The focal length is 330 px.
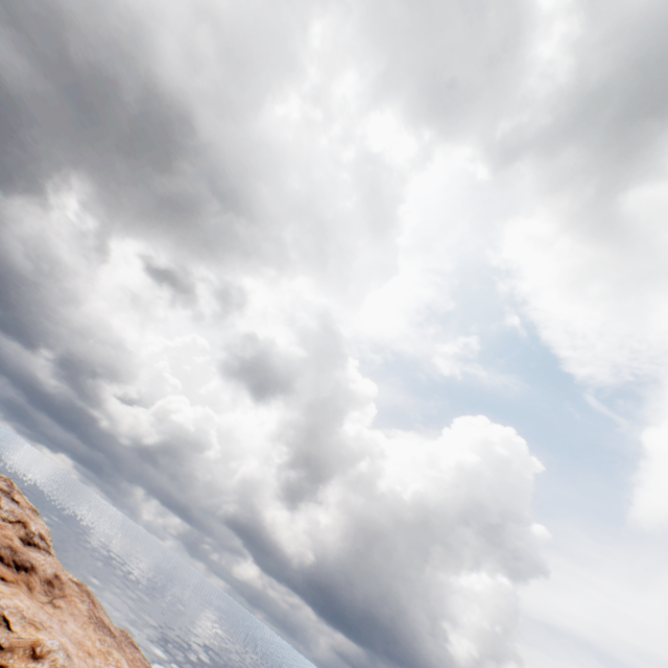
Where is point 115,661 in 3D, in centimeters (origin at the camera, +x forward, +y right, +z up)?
(3578, -2343, -3505)

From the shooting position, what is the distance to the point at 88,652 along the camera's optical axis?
33.2 m

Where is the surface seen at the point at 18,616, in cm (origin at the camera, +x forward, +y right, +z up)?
(2989, -2826, -2527)

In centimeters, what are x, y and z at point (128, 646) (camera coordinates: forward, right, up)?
(4144, -2545, -3878)

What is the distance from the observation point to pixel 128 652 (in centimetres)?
4028

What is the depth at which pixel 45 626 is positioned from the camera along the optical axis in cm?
3123

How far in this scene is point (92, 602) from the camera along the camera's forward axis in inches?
1596

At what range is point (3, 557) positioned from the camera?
3362 cm

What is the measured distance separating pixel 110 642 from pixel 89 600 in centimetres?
545

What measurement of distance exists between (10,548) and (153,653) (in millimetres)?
65984

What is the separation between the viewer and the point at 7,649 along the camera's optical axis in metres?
25.3

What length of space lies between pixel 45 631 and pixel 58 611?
5.90 metres

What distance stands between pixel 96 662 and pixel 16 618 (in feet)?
30.4

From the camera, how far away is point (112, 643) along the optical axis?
126ft

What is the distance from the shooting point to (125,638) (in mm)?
42562

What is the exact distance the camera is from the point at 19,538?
42.5 metres

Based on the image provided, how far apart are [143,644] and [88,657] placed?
6285cm

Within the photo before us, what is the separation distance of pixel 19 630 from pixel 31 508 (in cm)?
2590
